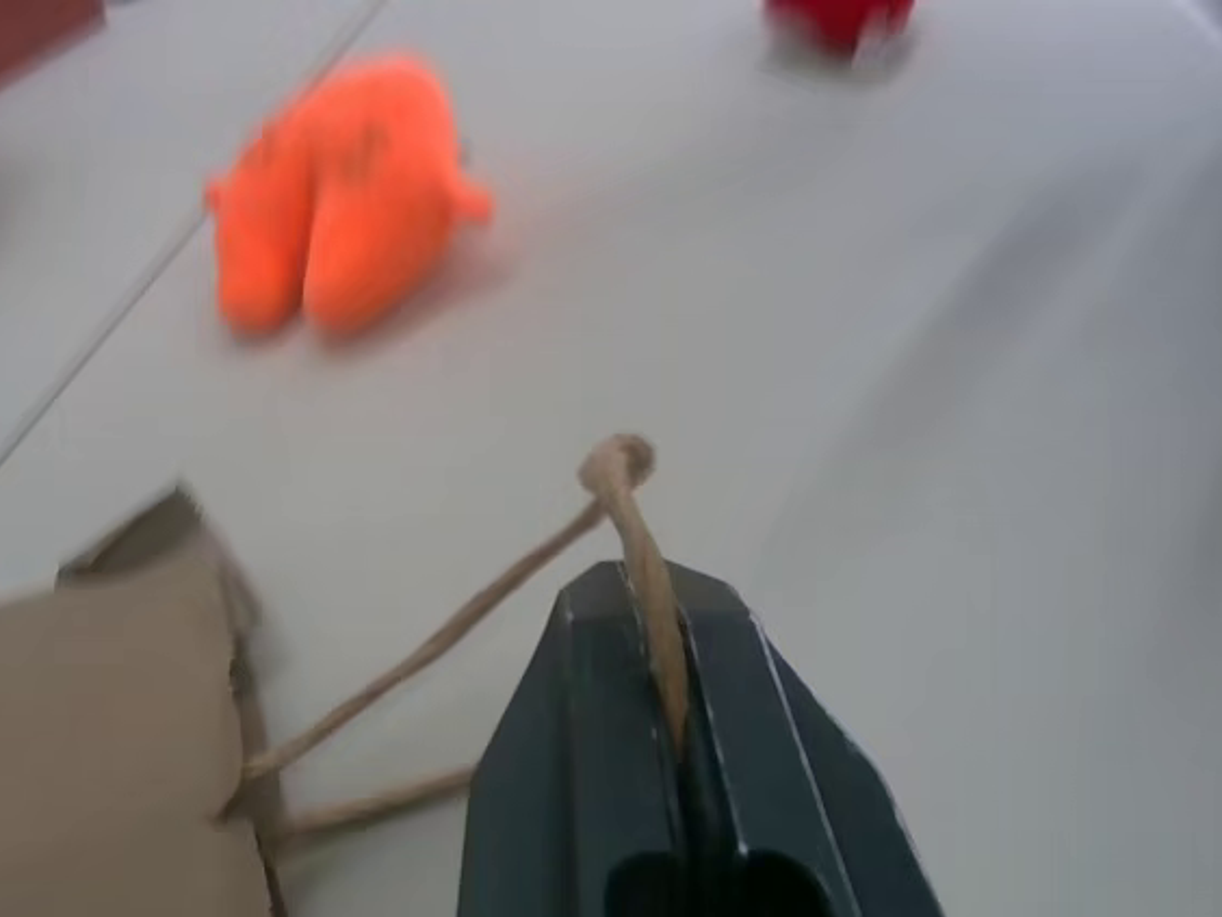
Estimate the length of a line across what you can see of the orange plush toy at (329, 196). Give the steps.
Physical size ≈ 7.2 cm
Endpoints: (276, 117), (400, 302)
Apparent size = sqrt((400 - 276)^2 + (302 - 117)^2) = 223 px
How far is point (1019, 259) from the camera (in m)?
0.24
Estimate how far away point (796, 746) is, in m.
0.06
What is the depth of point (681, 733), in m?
0.07
